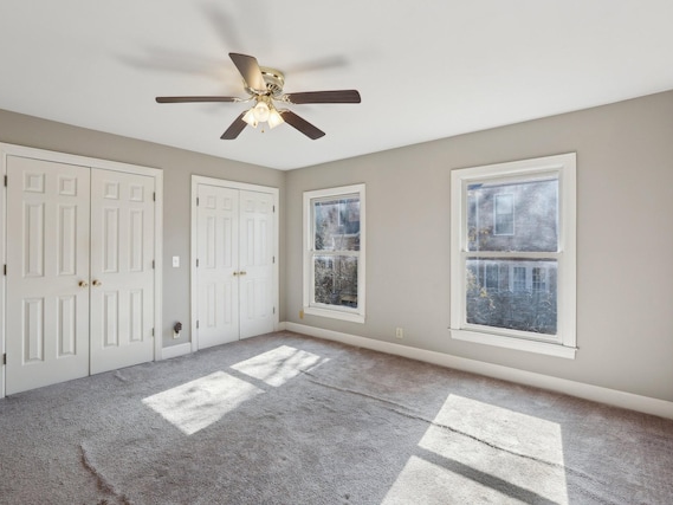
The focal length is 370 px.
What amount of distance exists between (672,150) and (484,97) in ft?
4.71

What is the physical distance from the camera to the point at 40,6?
1.79m

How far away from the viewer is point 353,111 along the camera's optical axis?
3214 mm

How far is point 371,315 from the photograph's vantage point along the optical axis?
4.64 meters

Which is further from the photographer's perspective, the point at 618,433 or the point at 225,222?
the point at 225,222

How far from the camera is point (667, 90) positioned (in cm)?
284

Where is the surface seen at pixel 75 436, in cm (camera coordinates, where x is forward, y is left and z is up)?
(245, 180, -127)

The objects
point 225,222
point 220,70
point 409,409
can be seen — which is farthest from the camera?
point 225,222

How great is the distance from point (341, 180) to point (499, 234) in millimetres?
2139

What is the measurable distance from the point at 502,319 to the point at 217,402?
9.26 ft

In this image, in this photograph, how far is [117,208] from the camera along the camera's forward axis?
12.4ft

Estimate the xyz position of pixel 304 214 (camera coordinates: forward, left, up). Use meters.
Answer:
(5.37, 0.48, 0.56)

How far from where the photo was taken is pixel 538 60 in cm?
239

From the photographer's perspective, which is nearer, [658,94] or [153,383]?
[658,94]

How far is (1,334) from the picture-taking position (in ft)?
10.0

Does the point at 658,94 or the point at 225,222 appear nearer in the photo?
the point at 658,94

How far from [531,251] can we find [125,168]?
4.19 metres

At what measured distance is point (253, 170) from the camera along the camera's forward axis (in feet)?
16.9

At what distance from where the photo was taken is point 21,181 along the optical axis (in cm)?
315

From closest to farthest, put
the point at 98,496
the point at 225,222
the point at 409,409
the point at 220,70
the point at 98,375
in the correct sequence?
the point at 98,496 → the point at 220,70 → the point at 409,409 → the point at 98,375 → the point at 225,222

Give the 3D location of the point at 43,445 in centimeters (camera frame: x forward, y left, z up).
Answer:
(234, 193, -127)

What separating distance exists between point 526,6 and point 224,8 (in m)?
1.53

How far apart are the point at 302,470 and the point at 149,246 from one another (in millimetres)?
2982
